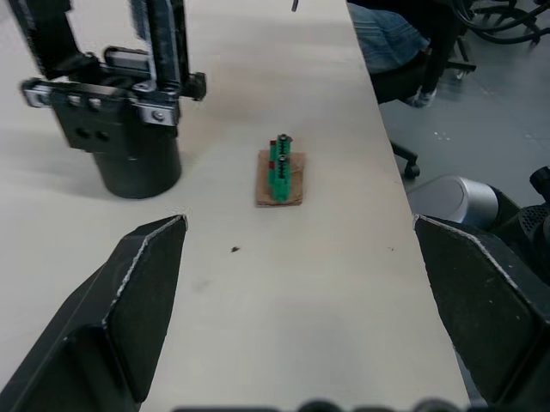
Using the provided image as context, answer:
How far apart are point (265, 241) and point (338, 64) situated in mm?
225

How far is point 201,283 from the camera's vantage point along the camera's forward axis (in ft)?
0.525

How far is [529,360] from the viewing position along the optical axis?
0.197 feet

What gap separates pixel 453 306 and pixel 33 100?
0.199m

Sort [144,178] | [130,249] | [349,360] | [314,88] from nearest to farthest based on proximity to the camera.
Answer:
[130,249] < [349,360] < [144,178] < [314,88]

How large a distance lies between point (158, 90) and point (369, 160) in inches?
5.54

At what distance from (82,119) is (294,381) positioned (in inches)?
5.76

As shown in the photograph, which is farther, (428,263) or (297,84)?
(297,84)

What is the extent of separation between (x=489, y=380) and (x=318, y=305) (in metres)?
0.090

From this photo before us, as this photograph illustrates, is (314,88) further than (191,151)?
Yes

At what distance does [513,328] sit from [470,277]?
1.4 cm

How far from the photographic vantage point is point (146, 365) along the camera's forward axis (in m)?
0.072

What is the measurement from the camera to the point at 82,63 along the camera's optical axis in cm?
17.1

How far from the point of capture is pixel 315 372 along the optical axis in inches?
5.29

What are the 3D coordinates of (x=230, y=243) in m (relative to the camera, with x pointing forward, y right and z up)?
(0.178, -0.023, -0.020)

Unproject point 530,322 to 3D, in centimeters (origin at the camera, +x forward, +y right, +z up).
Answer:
(5.9, 4.6, -2.1)

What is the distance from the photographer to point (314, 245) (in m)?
0.179

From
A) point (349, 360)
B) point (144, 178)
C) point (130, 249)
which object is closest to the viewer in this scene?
point (130, 249)

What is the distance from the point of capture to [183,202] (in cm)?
19.8

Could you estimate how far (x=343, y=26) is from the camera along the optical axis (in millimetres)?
394

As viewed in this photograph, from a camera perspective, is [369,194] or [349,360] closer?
[349,360]

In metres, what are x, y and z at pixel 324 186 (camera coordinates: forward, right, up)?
(0.211, 0.031, 0.012)

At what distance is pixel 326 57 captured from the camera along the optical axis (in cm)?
33.8
